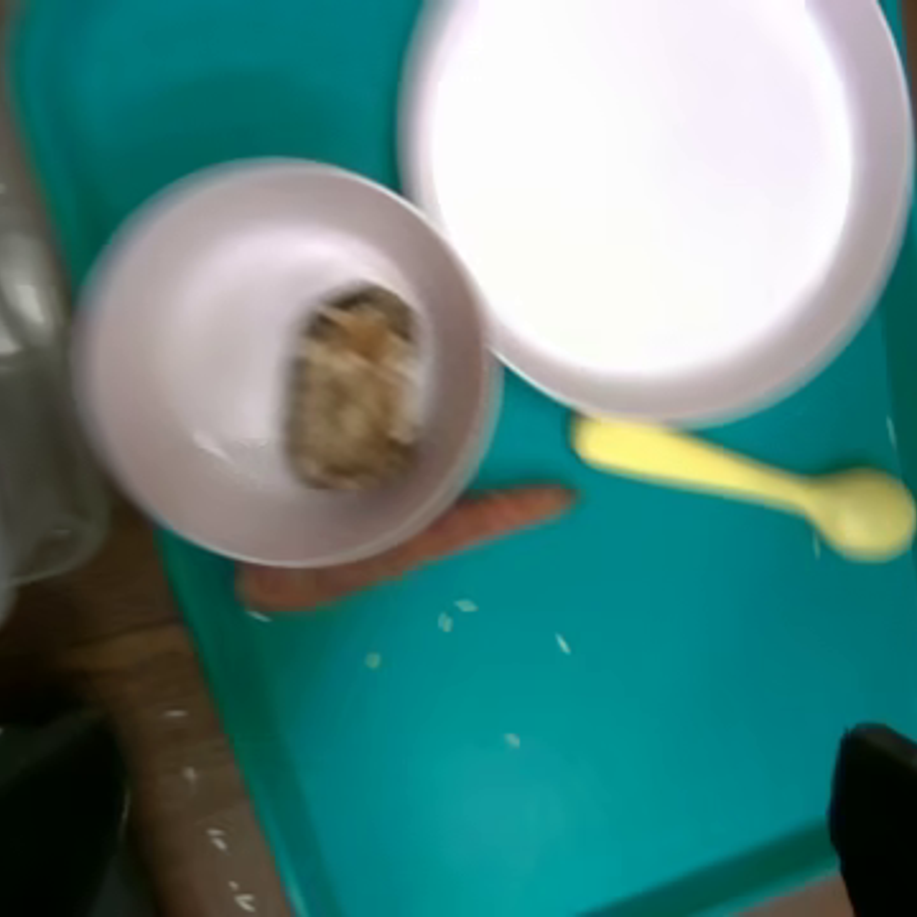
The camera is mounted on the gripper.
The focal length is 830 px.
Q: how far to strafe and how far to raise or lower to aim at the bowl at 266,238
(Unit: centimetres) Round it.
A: Needs 7 centimeters to the left and 2 centimeters up to point at the bowl at 266,238.
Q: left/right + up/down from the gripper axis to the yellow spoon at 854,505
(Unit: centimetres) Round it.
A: The in-plane displacement from the gripper axis to the yellow spoon at 854,505 amounts to 15 centimeters to the right and 9 centimeters down.
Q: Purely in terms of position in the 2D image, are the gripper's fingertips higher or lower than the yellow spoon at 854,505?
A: In the 2D image, the gripper's fingertips appear lower than the yellow spoon at 854,505.
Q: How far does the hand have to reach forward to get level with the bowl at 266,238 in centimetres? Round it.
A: It's 19 centimeters.
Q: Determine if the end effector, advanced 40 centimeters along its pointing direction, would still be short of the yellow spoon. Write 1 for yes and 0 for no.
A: 0
